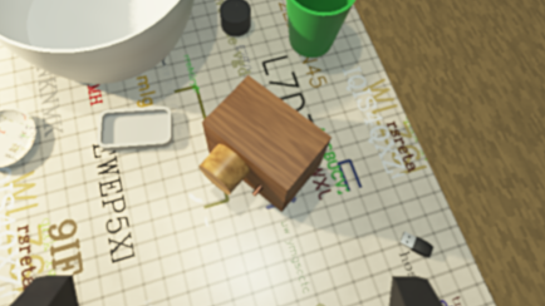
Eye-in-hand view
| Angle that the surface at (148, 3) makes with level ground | 0° |
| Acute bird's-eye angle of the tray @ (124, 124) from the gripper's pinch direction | 6° |
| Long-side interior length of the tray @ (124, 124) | 6.7 centimetres |
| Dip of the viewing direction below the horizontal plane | 69° |
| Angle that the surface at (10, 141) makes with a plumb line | 90° |
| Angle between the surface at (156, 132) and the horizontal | 0° |
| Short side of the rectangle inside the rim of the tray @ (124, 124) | 3.6 centimetres |
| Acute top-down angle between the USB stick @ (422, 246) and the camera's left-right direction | 28° |
